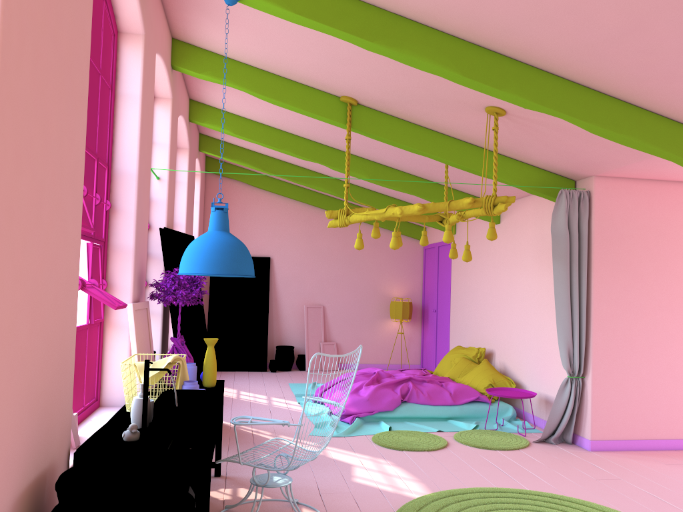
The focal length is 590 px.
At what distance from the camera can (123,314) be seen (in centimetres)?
441

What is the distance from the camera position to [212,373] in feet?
15.4

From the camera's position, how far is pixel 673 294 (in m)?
6.47

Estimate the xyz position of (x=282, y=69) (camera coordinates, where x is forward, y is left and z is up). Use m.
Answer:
(5.99, 0.60, 1.96)

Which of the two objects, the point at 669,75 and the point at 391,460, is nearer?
the point at 669,75

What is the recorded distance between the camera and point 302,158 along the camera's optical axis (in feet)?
27.1

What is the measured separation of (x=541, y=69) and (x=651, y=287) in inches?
126

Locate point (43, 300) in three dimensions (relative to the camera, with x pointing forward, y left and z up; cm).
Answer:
(243, 122, -15)

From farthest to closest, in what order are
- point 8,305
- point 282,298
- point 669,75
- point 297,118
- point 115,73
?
point 282,298
point 297,118
point 115,73
point 669,75
point 8,305

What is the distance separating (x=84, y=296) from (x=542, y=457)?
4548 mm

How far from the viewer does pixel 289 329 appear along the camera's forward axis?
11.8m

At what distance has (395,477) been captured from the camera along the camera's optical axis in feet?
16.9

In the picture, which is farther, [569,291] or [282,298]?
[282,298]

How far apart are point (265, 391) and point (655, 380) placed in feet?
17.8

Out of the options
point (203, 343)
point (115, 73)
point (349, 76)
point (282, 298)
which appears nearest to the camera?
point (115, 73)

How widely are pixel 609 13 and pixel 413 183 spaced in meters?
4.93

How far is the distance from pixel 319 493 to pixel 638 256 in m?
4.25

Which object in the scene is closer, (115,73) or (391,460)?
(115,73)

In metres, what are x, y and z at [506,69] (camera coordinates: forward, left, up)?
(4.42, -1.23, 1.45)

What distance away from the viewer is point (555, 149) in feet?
19.5

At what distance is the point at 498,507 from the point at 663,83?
3.27m

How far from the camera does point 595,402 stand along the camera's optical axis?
20.6 ft

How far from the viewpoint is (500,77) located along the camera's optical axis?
4.41 meters
